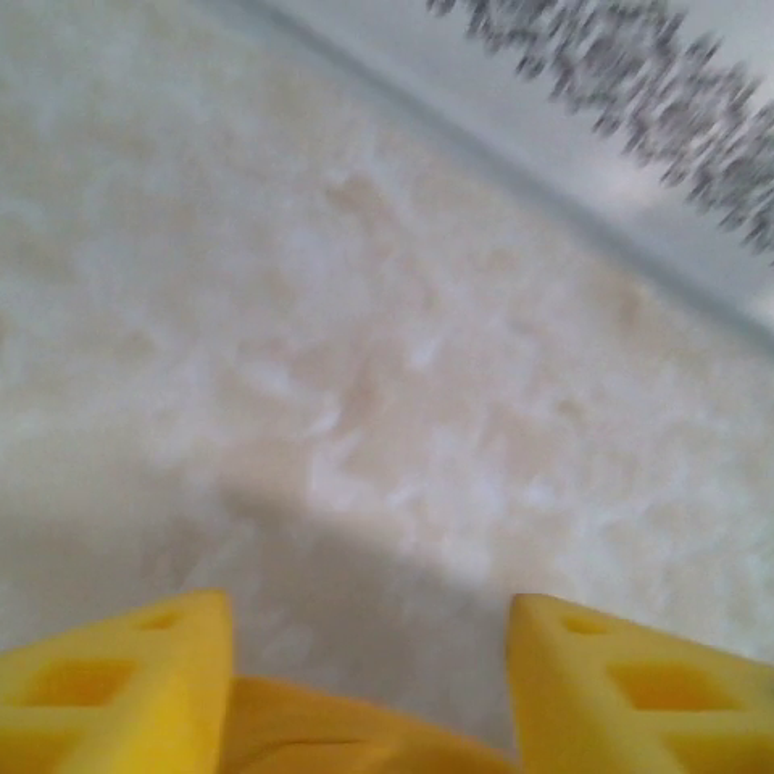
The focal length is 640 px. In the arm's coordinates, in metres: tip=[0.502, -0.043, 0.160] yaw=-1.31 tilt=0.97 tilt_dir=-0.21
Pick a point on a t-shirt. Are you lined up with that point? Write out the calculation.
T-shirt: at (326, 732)
Going straight down, the gripper lands at: (130, 628)
Offset right in the image ~ 0.064 m
Offset up in the image ~ -0.033 m
Image right, in the arm's axes = (cos(yaw), sin(yaw)) = (cos(-1.31), sin(-1.31)) = (0.258, -0.966)
Image up, in the arm's axes = (-sin(yaw), cos(yaw)) = (0.966, 0.258)
Move = offset right * image right + offset up * image up = 0.064 * (0.258, -0.966) + (-0.033) * (0.966, 0.258) = (-0.015, -0.070) m
New position = tip + move = (0.502, -0.043) + (-0.015, -0.070) = (0.487, -0.113) m
Distance to move = sqrt((-0.015)**2 + (-0.070)**2) = 0.072 m
Lined up (within 0.02 m)? 0.072 >= 0.02, so no
